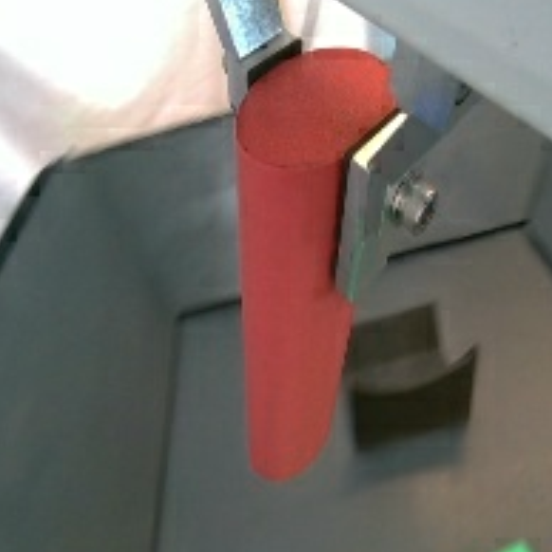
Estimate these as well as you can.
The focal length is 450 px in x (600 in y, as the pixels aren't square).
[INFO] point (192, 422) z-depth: 513 millimeters
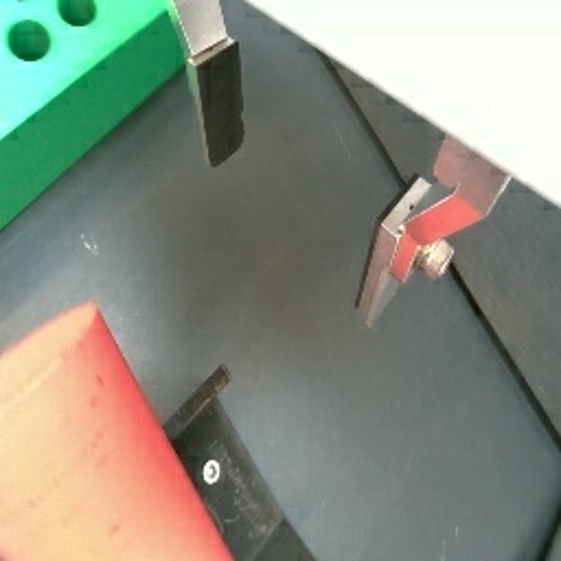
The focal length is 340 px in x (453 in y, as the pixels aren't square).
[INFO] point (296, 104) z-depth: 293 millimeters
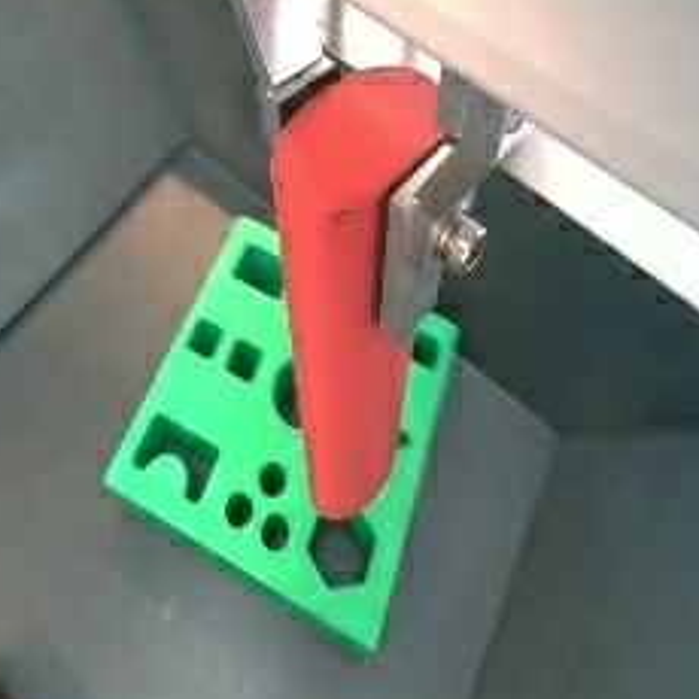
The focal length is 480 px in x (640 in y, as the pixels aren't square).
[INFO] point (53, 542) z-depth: 385 millimeters
